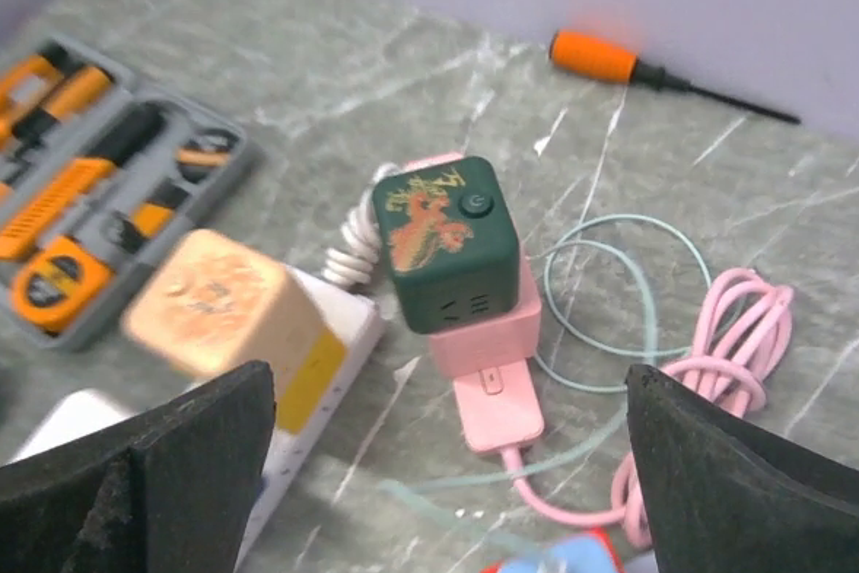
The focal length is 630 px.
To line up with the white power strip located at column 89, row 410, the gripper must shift left.
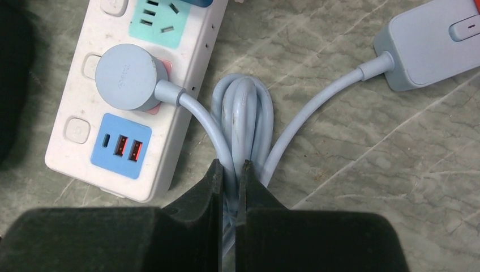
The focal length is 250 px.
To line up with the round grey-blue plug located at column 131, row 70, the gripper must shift left.
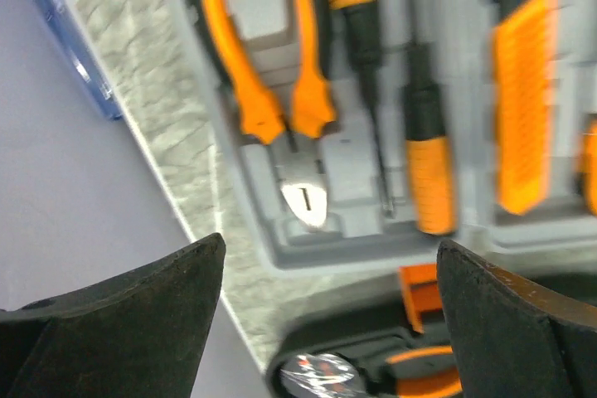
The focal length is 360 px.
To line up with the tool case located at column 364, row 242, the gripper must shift right.
